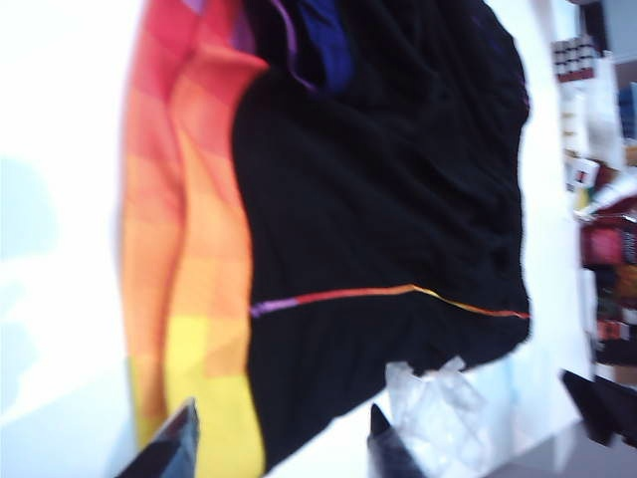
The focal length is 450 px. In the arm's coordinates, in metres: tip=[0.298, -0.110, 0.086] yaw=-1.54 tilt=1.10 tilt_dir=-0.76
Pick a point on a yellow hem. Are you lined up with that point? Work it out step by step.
Yellow hem: pixel (200, 378)
Where the gripper would land if lowered straight down: (108, 386)
Offset right in the picture ≈ 0.027 m
Offset up in the picture ≈ 0.000 m
Picture right, in the arm's axes = (cos(yaw), sin(yaw)) = (cos(-1.54), sin(-1.54)) = (0.031, -1.000)
Picture up, in the arm's axes = (-sin(yaw), cos(yaw)) = (1.000, 0.031)
Move = offset right · picture right + offset up · picture up = 0.027 · (0.031, -1.000) + 0.000 · (1.000, 0.031) = (0.001, -0.027) m
Goal = tip + move = (0.298, -0.110) + (0.001, -0.027) = (0.299, -0.137) m
Distance to move = √(0.001² + (-0.027)²) = 0.027 m
Lined up (within 0.02 m)? 0.027 ≥ 0.02, so no
